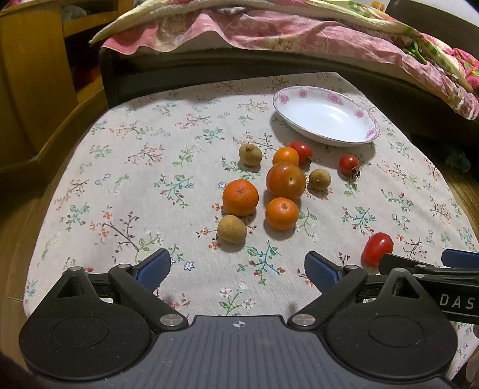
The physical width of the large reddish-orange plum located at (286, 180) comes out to 0.04 meters.
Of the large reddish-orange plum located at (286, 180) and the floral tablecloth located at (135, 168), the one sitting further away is the floral tablecloth.
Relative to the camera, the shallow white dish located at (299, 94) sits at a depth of 0.38 meters.
